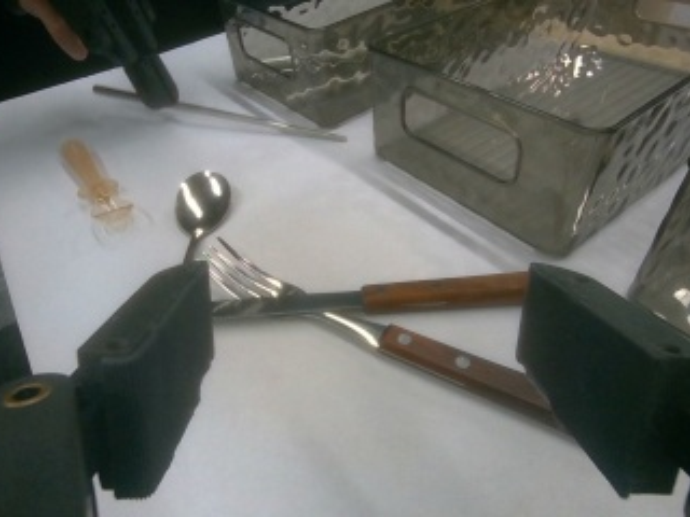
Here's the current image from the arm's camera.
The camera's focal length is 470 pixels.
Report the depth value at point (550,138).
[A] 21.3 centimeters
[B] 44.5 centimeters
A
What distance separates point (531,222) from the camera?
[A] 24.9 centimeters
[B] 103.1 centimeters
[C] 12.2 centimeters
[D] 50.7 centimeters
A
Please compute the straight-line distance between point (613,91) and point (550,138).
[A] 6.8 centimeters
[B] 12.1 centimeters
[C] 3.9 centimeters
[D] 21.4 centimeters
D
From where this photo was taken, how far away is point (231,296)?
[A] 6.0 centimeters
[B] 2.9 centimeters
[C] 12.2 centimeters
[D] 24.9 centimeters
D
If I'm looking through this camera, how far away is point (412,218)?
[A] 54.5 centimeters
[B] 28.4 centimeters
B
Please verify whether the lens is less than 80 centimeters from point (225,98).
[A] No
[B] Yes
B
